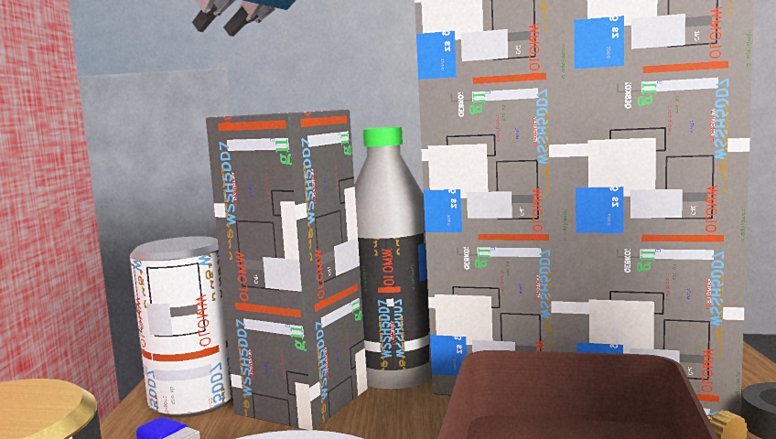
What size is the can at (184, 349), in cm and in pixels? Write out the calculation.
Real size ≈ 13.0 cm
Endpoints: (172, 238), (192, 416)
Size in the image = √((192 − 172)² + (416 − 238)²) = 179 px
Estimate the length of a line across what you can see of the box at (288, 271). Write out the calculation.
Real size ≈ 9.8 cm
Endpoints: (222, 275), (359, 267)
Size in the image = √((359 − 222)² + (275 − 267)²) = 137 px
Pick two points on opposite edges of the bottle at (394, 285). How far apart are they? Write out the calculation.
Real size ≈ 19.9 cm
Endpoints: (384, 127), (401, 388)
Size in the image = √((401 − 384)² + (388 − 127)²) = 262 px
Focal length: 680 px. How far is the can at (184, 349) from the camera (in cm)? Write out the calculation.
Depth = focal length × real size ÷ size in the image = 680 × 13.0 ÷ 179 = 49.4 cm
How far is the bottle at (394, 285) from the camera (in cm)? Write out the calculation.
Depth = focal length × real size ÷ size in the image = 680 × 19.9 ÷ 262 = 51.6 cm
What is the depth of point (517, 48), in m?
0.444
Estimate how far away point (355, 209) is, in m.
0.497
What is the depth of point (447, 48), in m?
0.458
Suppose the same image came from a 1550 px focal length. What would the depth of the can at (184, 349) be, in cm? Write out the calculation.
Depth = focal length × real size ÷ size in the image = 1550 × 13.0 ÷ 179 = 112.6 cm
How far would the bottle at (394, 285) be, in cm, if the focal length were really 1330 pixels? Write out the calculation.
Depth = focal length × real size ÷ size in the image = 1330 × 19.9 ÷ 262 = 101.0 cm
